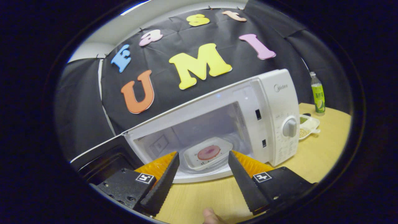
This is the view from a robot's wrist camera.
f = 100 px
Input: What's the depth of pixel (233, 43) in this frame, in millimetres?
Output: 473 millimetres
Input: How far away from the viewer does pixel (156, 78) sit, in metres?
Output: 0.590 metres
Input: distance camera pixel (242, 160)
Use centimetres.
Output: 10.9 centimetres
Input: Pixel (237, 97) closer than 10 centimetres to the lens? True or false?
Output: false
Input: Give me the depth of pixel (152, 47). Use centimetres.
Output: 55.8 centimetres
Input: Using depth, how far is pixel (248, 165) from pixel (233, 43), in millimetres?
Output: 735 millimetres
